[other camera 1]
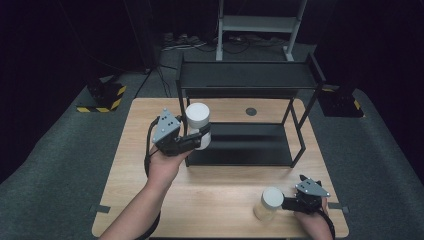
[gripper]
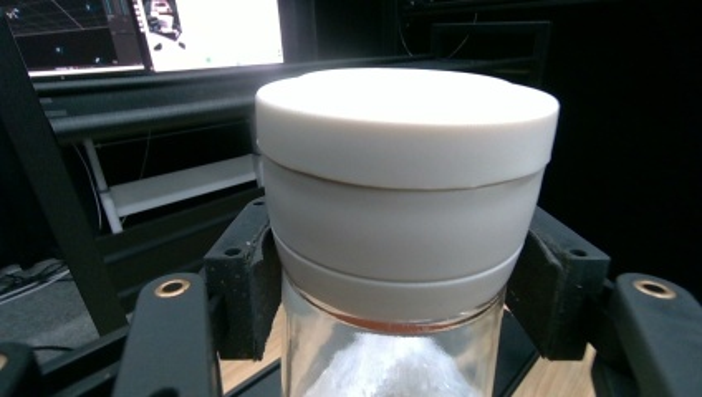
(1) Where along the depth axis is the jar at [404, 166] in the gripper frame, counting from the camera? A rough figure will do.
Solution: 2 inches
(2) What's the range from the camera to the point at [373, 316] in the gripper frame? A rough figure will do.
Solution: 3 inches
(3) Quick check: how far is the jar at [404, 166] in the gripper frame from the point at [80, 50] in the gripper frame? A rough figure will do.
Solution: 75 inches
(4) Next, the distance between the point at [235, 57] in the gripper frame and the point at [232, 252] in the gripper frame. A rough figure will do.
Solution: 77 inches
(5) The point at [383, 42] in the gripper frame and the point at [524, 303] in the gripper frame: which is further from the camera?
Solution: the point at [383, 42] in the gripper frame
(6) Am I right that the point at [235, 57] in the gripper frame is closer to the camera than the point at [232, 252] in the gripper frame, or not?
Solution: no
